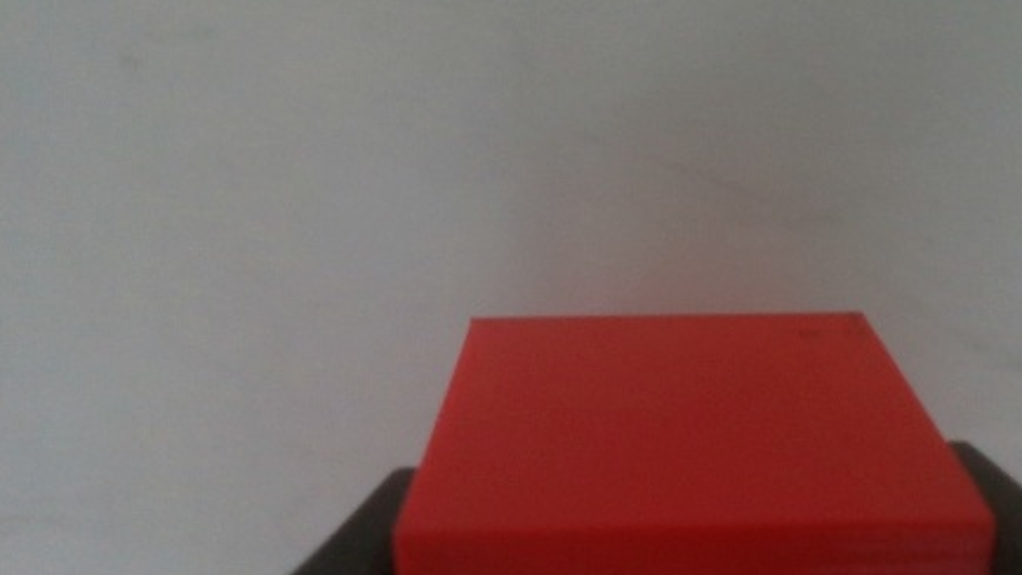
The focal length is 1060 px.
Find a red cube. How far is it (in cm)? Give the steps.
Pixel: (698, 524)
Opposite edges: (406, 503), (983, 503)
Apparent span = 983 - 406 = 577 px
Physical span ≈ 5.2 cm
Depth = focal length * physical span / apparent span = 1060 * 5.2 / 577 = 9.6 cm
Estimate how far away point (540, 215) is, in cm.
15.6
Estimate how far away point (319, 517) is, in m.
0.167
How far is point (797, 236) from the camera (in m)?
0.158
